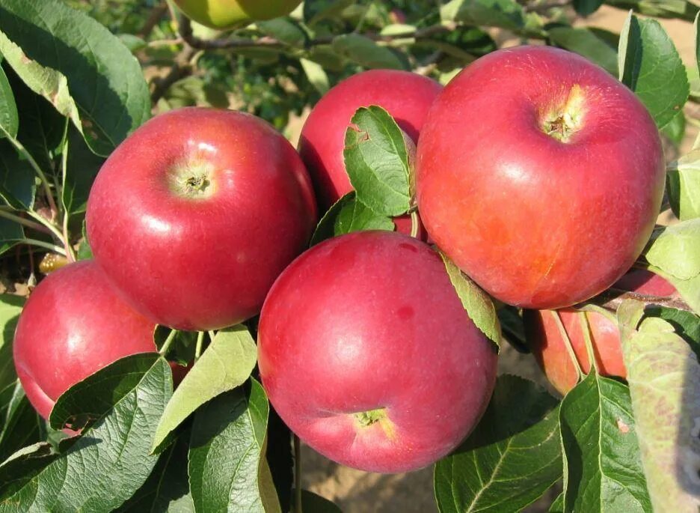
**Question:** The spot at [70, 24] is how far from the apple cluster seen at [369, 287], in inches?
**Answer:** 7.0 in

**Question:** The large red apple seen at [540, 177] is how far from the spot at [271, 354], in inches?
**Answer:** 4.0 in

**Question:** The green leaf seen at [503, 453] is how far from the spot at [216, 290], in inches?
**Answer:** 5.0 in

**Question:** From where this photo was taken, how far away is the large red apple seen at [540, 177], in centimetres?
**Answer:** 29.2 cm

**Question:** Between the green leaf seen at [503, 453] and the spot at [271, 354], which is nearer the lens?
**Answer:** the spot at [271, 354]

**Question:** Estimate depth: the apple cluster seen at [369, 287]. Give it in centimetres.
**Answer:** 30.9 cm

